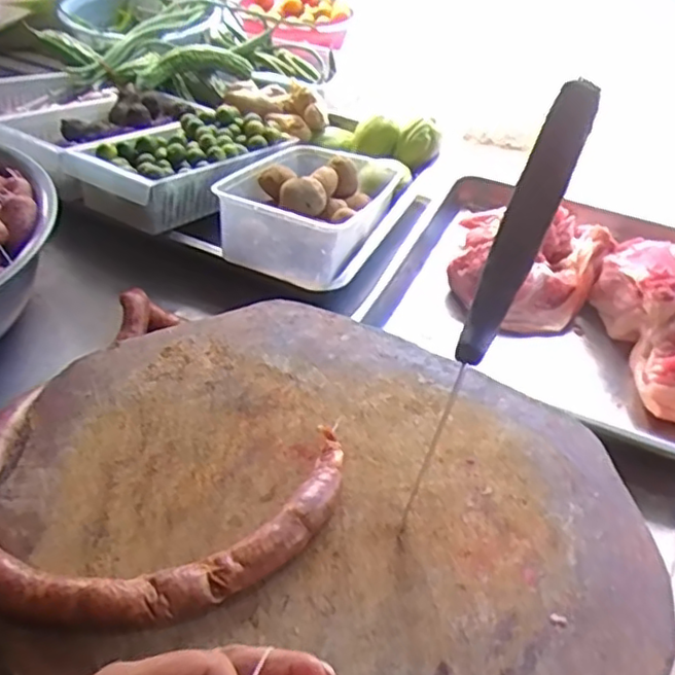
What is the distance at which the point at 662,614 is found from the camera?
1.467 ft

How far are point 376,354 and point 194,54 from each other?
2.128ft

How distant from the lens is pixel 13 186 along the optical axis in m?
0.702

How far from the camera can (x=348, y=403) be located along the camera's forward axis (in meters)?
0.562

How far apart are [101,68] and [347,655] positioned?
0.934m

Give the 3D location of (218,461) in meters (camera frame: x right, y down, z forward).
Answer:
(-0.089, 0.093, 0.513)

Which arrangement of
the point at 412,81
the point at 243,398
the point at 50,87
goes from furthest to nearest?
the point at 412,81, the point at 50,87, the point at 243,398

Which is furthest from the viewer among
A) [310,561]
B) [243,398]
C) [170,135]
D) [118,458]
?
[170,135]

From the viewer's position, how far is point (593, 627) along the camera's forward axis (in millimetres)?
437

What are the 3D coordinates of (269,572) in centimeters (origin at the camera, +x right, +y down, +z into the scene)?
(-4.3, 14.9, 43.5)

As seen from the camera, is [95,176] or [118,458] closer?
[118,458]

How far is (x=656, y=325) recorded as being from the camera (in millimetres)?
692

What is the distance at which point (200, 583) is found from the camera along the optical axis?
1.387ft

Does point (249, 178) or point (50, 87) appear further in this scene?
point (50, 87)

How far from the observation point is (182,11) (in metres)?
1.188

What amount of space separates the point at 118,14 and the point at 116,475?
104.1cm

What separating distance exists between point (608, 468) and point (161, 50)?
0.918 metres

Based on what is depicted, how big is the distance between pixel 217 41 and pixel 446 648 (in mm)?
1076

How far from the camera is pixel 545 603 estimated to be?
446 millimetres

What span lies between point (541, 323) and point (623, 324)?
85 mm

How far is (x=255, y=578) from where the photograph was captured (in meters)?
0.432

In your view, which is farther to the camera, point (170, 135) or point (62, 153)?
point (170, 135)

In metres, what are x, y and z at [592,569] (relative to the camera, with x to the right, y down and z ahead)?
(0.174, 0.158, 0.467)
